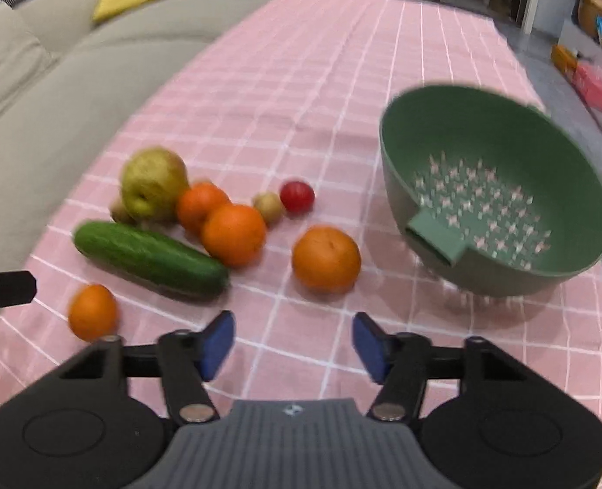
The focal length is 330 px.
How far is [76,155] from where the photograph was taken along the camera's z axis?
371 millimetres

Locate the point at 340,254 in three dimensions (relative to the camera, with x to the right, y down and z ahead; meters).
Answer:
(0.025, 0.006, 0.208)

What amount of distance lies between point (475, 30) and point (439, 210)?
2.062ft

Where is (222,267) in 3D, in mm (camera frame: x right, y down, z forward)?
(-53, 16, 217)

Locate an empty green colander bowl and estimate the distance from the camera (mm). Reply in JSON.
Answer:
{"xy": [517, 130], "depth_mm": 246}

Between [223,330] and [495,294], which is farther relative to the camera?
[495,294]

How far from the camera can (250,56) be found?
469 millimetres

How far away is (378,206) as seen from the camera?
10.82 inches

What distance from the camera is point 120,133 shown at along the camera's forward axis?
373 mm

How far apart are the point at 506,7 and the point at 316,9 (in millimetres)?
2983

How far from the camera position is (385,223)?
0.866ft

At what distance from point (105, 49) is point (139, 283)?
743 millimetres

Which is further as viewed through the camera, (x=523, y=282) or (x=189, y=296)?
(x=189, y=296)

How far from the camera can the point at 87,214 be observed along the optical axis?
29.3cm

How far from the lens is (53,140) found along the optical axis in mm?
389

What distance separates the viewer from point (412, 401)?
0.202 ft

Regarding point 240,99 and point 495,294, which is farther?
point 240,99

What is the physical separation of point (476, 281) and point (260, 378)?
0.15 m
